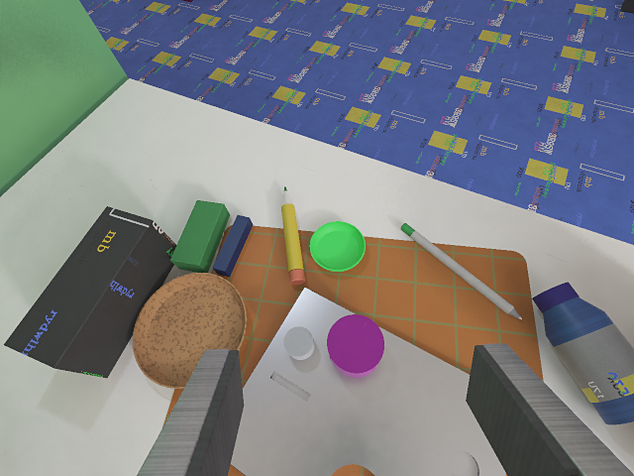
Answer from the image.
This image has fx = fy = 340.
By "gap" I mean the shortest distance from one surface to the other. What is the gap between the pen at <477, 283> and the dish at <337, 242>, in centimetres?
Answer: 4 cm
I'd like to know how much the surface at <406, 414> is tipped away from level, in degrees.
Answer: 0 deg
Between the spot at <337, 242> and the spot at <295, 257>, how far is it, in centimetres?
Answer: 5 cm
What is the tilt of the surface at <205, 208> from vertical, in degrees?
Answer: 90 deg
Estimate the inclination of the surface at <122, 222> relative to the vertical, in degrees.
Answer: 90 deg
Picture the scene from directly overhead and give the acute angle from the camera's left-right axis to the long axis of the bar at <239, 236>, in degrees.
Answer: 73 deg
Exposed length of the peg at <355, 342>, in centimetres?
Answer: 3 cm
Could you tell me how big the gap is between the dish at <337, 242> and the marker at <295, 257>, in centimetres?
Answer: 1 cm
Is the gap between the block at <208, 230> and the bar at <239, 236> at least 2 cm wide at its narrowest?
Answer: Nope
